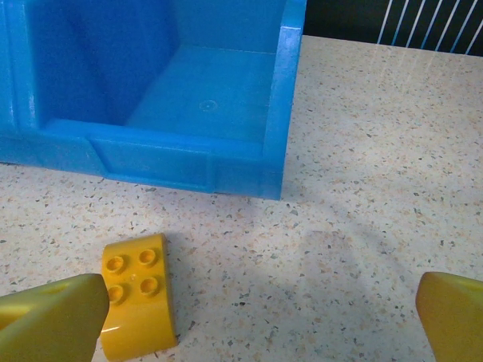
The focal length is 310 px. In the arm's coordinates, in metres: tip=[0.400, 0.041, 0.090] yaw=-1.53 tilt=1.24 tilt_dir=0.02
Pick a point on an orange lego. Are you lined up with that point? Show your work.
Orange lego: at (139, 324)
Going straight down, the gripper lands at: (254, 361)
Gap right in the picture: about -0.054 m
Gap up in the picture: about 0.011 m
Picture right, in the arm's axes = (cos(yaw), sin(yaw)) = (cos(-1.53), sin(-1.53)) = (0.041, -0.999)
Picture up, in the arm's axes = (-sin(yaw), cos(yaw)) = (0.999, 0.041)
Move = gap right * picture right + gap up * picture up = -0.054 * (0.041, -0.999) + 0.011 * (0.999, 0.041) = (0.009, 0.054) m
Target = tip + move = (0.400, 0.041) + (0.009, 0.054) = (0.409, 0.095) m
Length of the move = sqrt(0.009^2 + 0.054^2) = 0.055 m
Lined up (within 0.02 m)? 0.055 >= 0.02, so no
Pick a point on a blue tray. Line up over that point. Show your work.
Blue tray: at (156, 82)
Going straight down, the gripper lands at: (254, 361)
Gap right in the picture: about -0.096 m
Gap up in the picture: about 0.240 m
Picture right, in the arm's axes = (cos(yaw), sin(yaw)) = (cos(-1.53), sin(-1.53)) = (0.041, -0.999)
Picture up, in the arm's axes = (-sin(yaw), cos(yaw)) = (0.999, 0.041)
Move = gap right * picture right + gap up * picture up = -0.096 * (0.041, -0.999) + 0.240 * (0.999, 0.041) = (0.236, 0.106) m
Target = tip + move = (0.400, 0.041) + (0.236, 0.106) = (0.636, 0.147) m
Length of the move = sqrt(0.236^2 + 0.106^2) = 0.259 m
Lined up before moving (within 0.02 m)? 0.259 >= 0.02, so no
